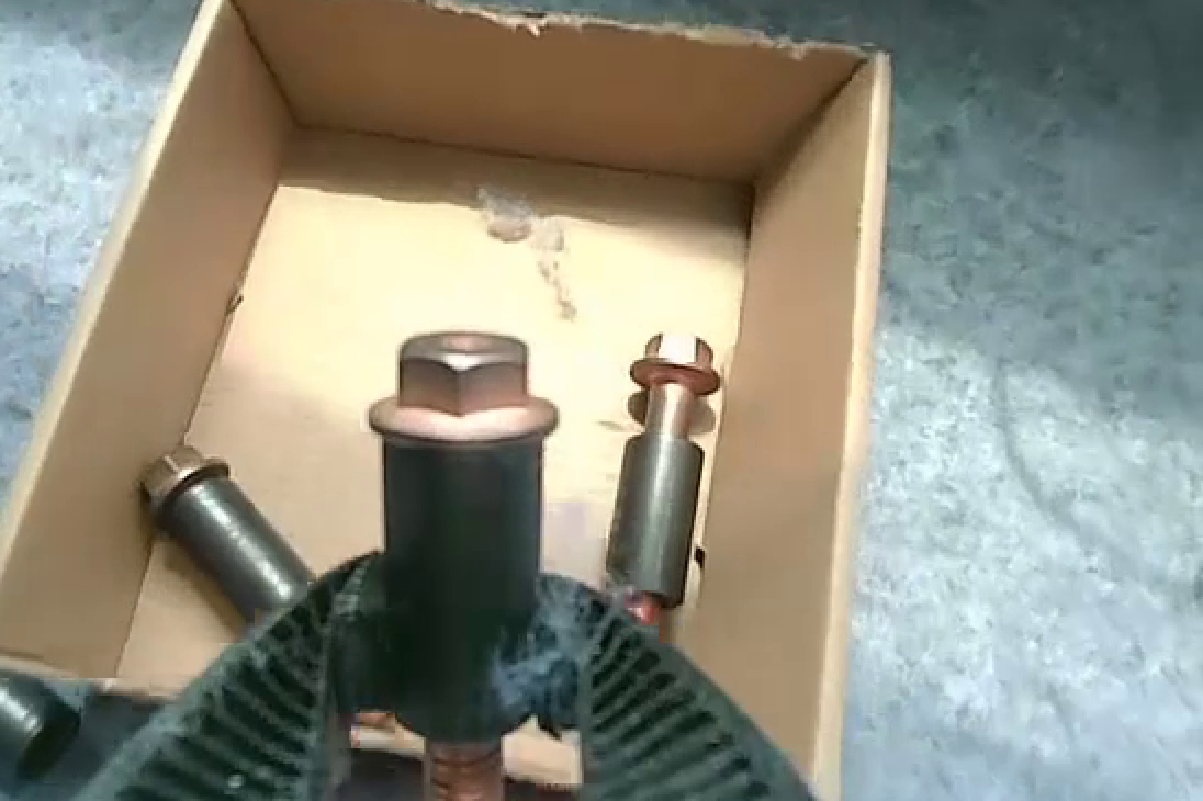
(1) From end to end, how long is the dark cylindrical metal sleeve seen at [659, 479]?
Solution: 0.034 m
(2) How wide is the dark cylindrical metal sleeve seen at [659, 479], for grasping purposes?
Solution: 0.017 m
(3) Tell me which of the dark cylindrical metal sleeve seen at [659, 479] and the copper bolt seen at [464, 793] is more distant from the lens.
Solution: the dark cylindrical metal sleeve
